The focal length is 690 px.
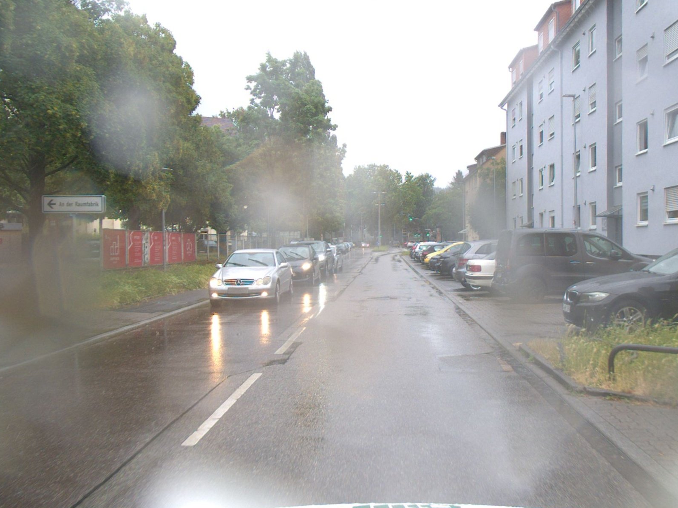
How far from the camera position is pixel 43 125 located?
1668cm

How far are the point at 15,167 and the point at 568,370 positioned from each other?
1384 centimetres

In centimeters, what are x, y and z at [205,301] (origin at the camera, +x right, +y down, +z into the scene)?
(-342, 116, 1778)

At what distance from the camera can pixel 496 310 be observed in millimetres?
14123

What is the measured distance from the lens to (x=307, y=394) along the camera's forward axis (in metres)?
6.78

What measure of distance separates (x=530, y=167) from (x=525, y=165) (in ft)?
3.27

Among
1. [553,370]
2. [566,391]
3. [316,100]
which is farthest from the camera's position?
[316,100]

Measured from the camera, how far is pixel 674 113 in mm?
24512

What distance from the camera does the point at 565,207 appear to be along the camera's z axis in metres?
38.6

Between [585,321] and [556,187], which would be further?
[556,187]

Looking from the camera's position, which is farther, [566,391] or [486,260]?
[486,260]

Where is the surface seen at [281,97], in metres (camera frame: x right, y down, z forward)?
(-3.05, -7.92, 36.58)

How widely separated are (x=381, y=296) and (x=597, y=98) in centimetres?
1986

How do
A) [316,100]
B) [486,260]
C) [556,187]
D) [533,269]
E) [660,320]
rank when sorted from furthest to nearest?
[556,187] > [316,100] > [486,260] > [533,269] > [660,320]

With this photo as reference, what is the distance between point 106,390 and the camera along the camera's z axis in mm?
17075

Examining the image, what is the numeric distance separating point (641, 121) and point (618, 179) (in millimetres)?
4016

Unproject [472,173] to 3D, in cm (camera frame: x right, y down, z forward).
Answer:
(1545, -891, 7873)

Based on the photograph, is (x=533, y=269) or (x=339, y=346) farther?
(x=533, y=269)

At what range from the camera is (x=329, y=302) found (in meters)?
16.8

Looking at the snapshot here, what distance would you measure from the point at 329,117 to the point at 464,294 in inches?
905

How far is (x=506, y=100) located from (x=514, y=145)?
3.89 metres

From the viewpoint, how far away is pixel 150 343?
682 inches

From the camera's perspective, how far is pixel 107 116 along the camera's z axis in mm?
18655
